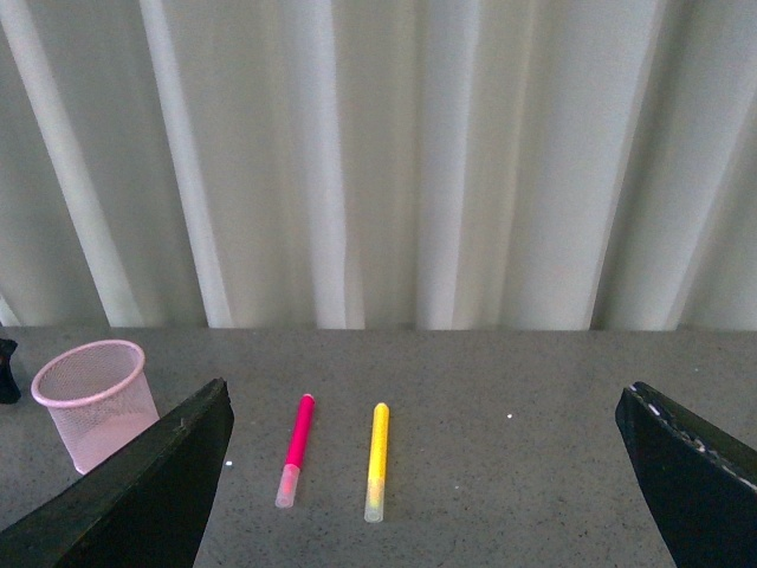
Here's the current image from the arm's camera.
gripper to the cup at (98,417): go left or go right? Left
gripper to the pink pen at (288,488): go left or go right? Left
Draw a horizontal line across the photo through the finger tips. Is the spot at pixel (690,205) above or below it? Above
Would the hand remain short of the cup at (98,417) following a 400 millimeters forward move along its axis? No
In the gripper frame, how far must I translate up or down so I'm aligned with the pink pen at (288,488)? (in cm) 29 centimeters down
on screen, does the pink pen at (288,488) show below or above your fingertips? Below
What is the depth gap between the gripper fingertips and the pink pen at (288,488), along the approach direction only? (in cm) 20 centimeters
